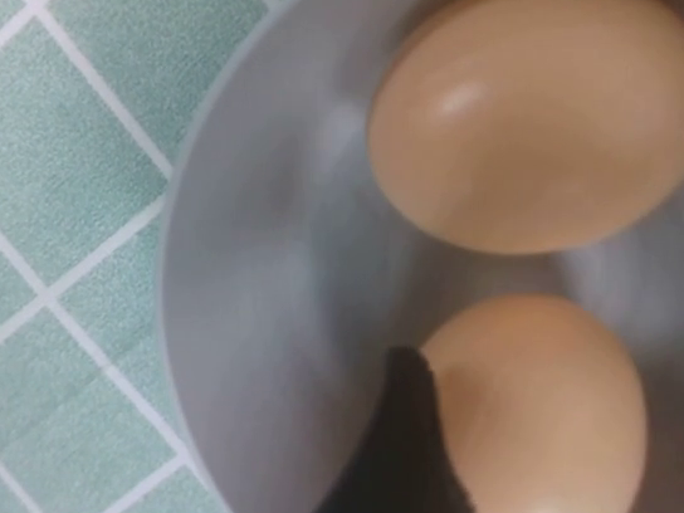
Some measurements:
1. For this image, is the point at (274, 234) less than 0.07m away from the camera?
no
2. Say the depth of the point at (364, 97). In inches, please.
5.5in
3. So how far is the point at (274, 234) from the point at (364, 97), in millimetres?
31mm
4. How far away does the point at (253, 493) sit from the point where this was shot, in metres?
0.132m
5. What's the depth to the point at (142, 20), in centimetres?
15.7cm
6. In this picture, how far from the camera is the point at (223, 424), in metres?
0.133m
